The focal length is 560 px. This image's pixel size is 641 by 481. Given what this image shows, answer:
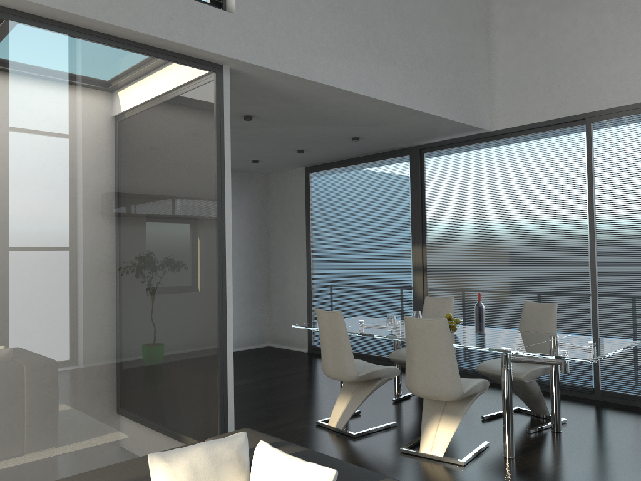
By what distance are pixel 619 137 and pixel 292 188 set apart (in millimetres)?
4560

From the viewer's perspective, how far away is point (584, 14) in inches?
208

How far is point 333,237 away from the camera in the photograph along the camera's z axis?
304 inches

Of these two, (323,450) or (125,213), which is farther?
(323,450)

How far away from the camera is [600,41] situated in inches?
204

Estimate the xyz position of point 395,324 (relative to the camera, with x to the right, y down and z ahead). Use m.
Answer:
(0.64, 0.72, 4.72)

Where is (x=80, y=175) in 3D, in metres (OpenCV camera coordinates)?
(-1.34, -0.37, 3.10)

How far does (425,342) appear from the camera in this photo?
12.3ft

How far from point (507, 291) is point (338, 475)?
14.6 feet

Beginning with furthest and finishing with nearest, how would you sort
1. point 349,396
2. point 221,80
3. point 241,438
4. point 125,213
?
1. point 349,396
2. point 221,80
3. point 125,213
4. point 241,438

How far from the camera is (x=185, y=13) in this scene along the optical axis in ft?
11.2

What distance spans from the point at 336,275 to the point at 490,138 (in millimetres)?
2810

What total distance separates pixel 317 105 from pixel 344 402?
2.52 m

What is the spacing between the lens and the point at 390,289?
6.97 metres

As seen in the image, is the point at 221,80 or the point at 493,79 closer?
the point at 221,80

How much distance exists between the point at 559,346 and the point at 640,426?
1.28 m

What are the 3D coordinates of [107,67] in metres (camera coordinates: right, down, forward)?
(-1.24, -1.01, 3.23)

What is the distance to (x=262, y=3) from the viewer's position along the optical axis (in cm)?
385

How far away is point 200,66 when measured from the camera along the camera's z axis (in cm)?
366

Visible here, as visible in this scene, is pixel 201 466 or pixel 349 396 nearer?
pixel 201 466

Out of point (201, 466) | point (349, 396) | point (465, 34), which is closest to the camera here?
point (201, 466)

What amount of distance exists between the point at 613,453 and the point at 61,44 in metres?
4.34

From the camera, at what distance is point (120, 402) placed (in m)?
3.22
